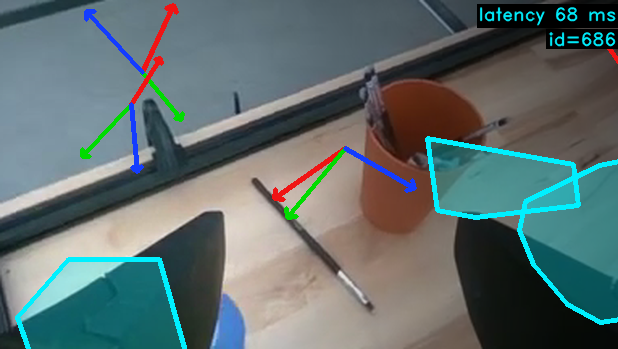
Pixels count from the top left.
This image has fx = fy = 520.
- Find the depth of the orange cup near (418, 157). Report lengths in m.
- 0.317 m
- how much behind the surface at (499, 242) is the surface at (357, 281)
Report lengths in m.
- 0.311 m
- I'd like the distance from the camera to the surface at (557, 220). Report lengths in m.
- 0.447 m
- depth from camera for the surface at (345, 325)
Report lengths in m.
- 0.383 m
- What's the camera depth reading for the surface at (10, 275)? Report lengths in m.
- 0.381 m
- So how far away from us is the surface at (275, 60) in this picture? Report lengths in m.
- 1.737 m
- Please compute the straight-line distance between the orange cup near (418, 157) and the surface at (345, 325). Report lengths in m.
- 0.141 m
